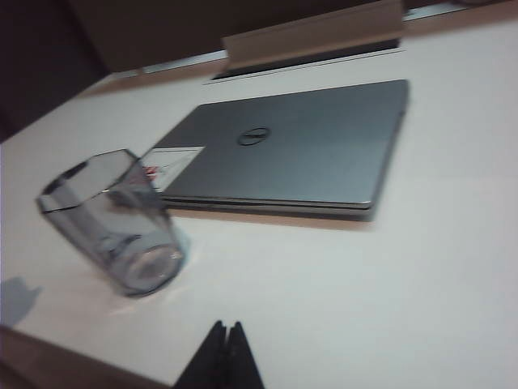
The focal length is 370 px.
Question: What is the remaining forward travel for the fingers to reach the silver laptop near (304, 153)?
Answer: About 276 millimeters along the axis.

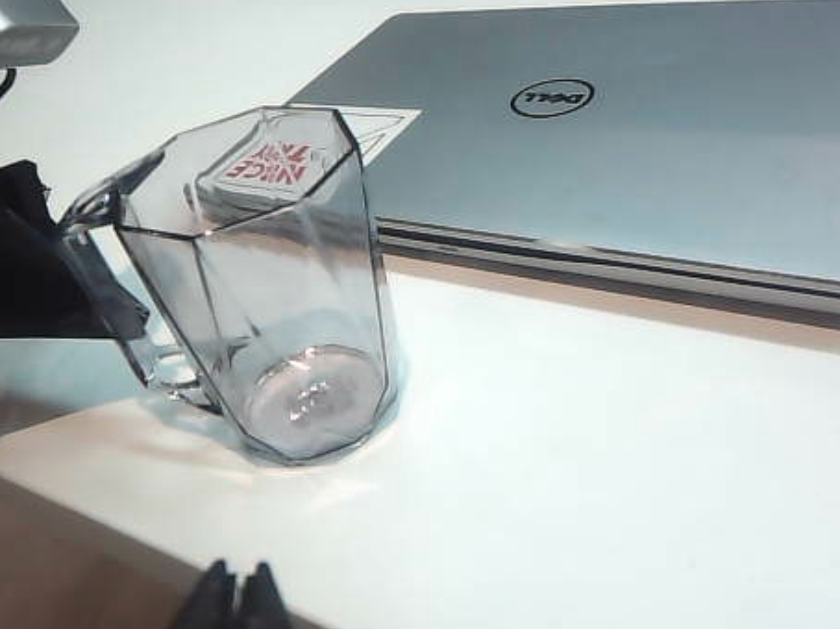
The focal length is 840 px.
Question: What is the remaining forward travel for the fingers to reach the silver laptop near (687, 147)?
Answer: About 265 millimeters along the axis.

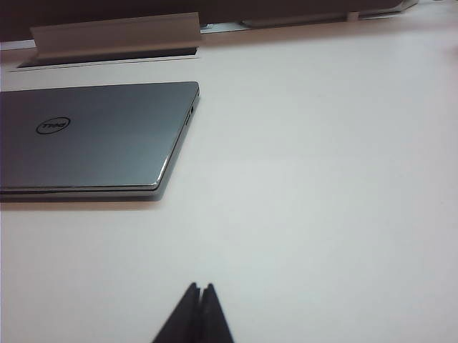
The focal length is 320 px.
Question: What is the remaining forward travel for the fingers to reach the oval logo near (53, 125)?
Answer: About 301 millimeters along the axis.

